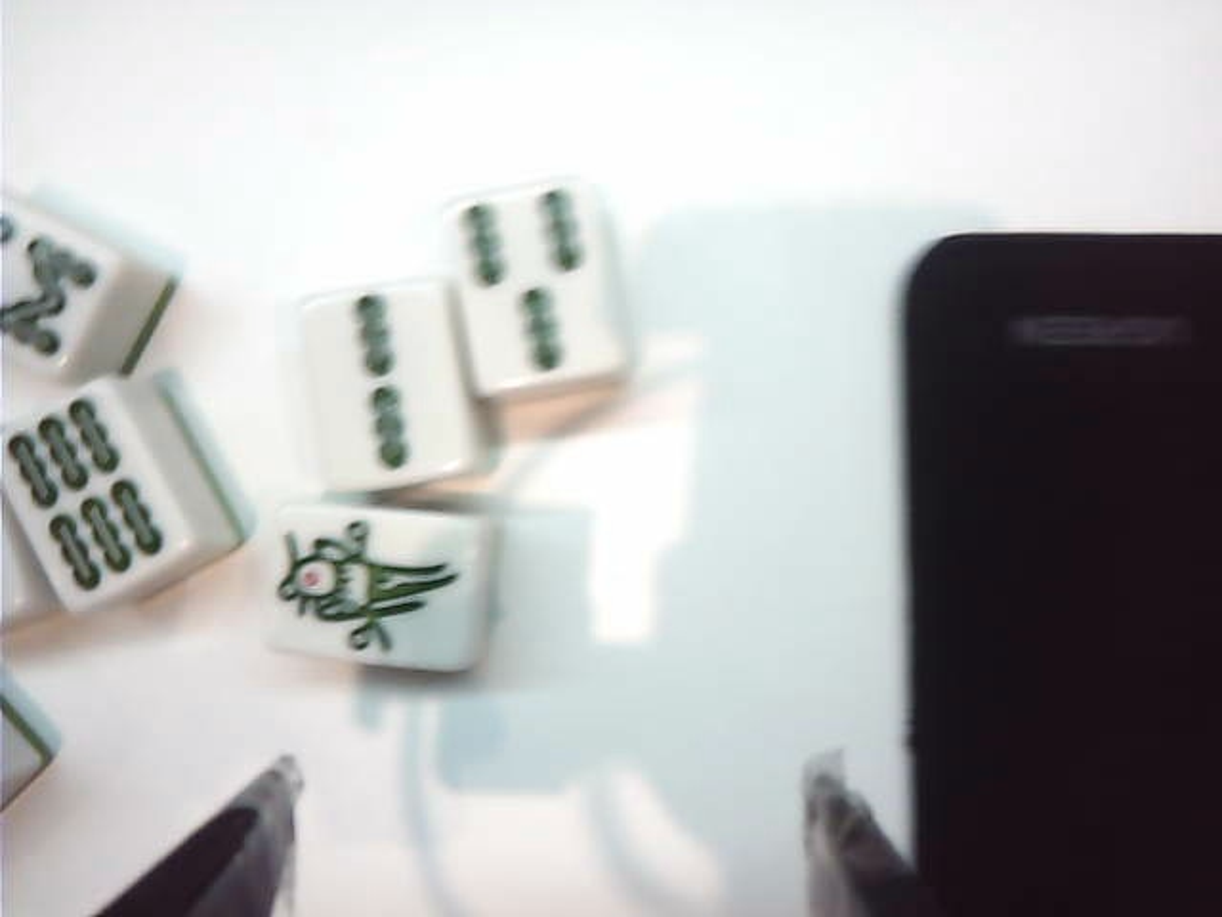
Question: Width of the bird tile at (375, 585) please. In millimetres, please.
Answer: about 33mm

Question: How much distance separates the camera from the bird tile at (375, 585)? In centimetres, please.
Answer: about 18.2cm

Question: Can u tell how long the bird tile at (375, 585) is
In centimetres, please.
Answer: about 4.7cm

